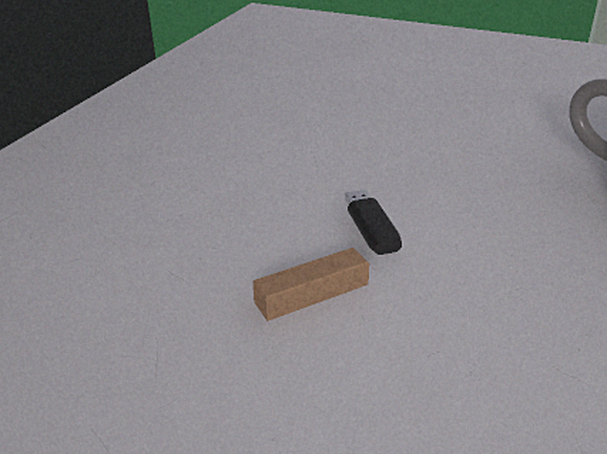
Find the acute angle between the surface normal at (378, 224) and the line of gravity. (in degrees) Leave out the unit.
0
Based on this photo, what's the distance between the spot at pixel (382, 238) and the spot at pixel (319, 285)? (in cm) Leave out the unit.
4.8
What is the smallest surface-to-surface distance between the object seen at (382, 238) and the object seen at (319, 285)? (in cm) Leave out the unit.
1.4
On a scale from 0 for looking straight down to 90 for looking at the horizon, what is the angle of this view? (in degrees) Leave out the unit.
55
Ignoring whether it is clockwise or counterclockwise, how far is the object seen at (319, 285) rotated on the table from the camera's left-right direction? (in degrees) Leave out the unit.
27
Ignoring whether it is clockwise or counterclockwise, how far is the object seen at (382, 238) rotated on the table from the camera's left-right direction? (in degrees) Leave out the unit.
75
